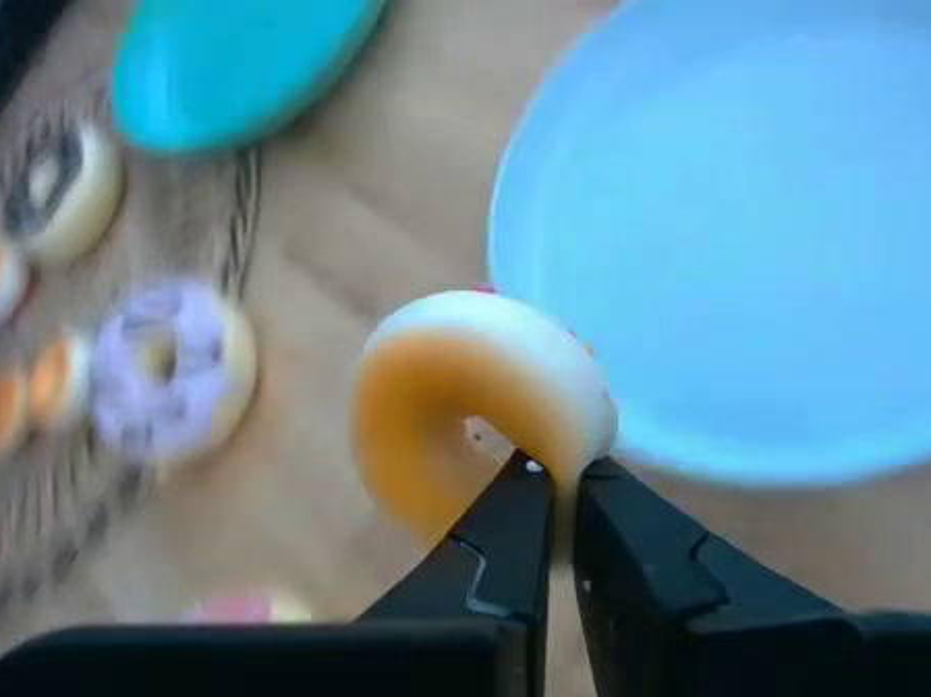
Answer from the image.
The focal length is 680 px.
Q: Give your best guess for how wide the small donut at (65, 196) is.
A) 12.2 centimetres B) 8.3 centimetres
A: B
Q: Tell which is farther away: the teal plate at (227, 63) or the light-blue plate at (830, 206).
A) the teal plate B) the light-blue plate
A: A
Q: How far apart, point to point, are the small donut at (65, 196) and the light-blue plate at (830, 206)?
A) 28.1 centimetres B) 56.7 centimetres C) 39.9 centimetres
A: C
